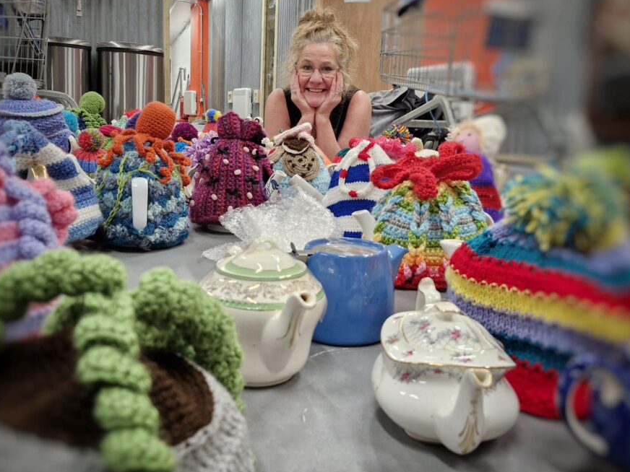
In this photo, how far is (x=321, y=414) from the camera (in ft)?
1.66

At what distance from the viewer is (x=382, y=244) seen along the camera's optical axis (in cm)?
78

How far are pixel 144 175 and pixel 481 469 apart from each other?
75 centimetres

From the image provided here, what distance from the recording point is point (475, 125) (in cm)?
21

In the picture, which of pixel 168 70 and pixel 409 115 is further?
pixel 168 70

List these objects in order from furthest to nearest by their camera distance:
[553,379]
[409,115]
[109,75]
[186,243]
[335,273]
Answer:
[109,75]
[409,115]
[186,243]
[335,273]
[553,379]

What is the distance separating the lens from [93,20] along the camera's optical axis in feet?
8.52

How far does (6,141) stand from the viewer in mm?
509

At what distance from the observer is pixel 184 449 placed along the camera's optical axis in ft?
0.90

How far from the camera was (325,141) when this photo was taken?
1.46 metres

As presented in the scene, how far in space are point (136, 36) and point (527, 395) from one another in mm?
2789

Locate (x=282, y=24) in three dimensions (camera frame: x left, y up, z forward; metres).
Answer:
(0.10, 0.67, 1.69)

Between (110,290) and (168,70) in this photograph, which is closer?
(110,290)

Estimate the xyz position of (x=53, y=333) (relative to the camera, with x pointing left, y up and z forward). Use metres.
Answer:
(0.10, -0.04, 0.20)

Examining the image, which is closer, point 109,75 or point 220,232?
point 220,232

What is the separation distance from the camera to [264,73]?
227cm

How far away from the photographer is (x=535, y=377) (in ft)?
1.44

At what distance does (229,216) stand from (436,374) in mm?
601

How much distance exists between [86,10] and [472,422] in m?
2.78

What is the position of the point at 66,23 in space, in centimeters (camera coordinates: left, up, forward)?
(118, 101, 252)

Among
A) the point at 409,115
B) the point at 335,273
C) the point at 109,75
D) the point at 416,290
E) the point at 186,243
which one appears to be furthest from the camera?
the point at 109,75

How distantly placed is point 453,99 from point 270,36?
1.92 meters

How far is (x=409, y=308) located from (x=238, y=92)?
1.86 m
